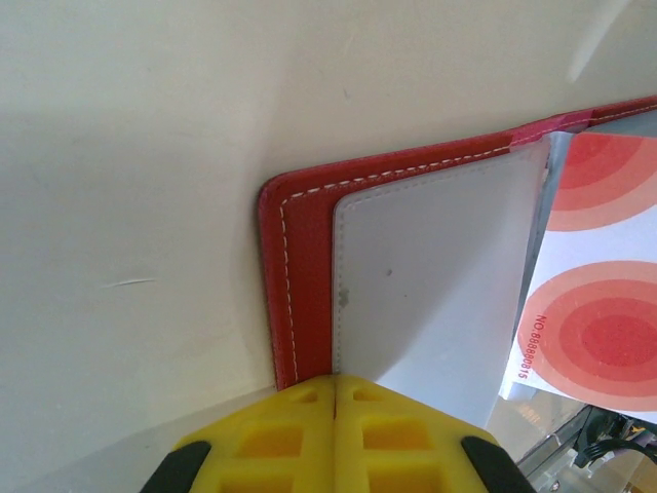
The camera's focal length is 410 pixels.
(1) By how much does the camera's distance to the surface at (595,369) exceed its distance to the surface at (454,63)?
Solution: 0.042 metres
(2) is the surface at (618,114) closer than 0.23 metres to the camera
Write 1 for yes and 0 for no.
Solution: 1
(3) Estimate how far from the lens the surface at (443,320) is.
Solution: 0.107 metres
(4) What is the distance between the surface at (393,346) and the surface at (618,114), measured point to point?
Solution: 0.098 metres
(5) Using depth, how far is the surface at (568,151) from the surface at (454,63)?
Solution: 0.048 metres
(6) Report the depth value at the surface at (393,346).
Solution: 0.098 metres
(7) distance from camera to the surface at (375,321)?
Solution: 0.090 metres
(8) What distance is there between the surface at (375,321) and the surface at (443,320)?
Solution: 0.026 metres
